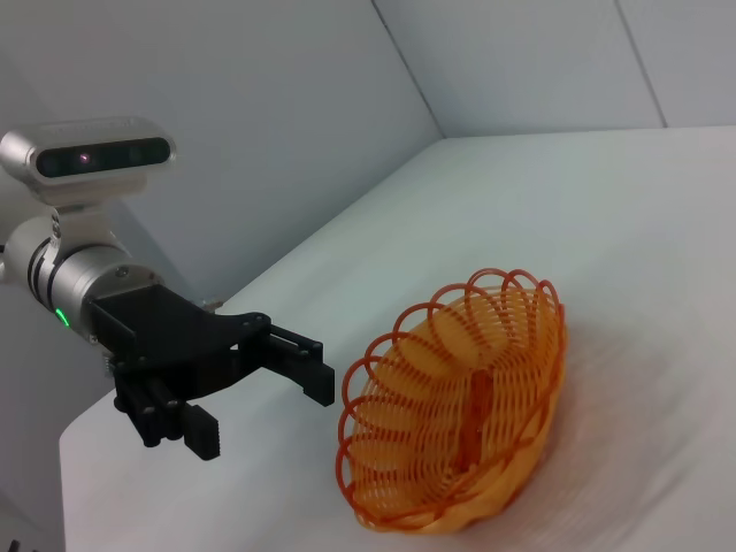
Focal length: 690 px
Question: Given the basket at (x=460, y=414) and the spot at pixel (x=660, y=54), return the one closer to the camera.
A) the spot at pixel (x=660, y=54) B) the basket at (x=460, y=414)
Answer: B)

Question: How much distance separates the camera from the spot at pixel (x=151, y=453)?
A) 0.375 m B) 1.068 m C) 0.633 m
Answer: C)

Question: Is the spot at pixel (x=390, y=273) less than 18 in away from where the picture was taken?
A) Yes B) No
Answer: B)

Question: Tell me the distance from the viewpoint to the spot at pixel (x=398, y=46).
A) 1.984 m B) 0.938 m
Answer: B)

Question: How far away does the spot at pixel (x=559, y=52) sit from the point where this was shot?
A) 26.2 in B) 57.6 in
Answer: A)

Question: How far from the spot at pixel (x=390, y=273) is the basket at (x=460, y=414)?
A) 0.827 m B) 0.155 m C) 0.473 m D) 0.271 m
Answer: D)

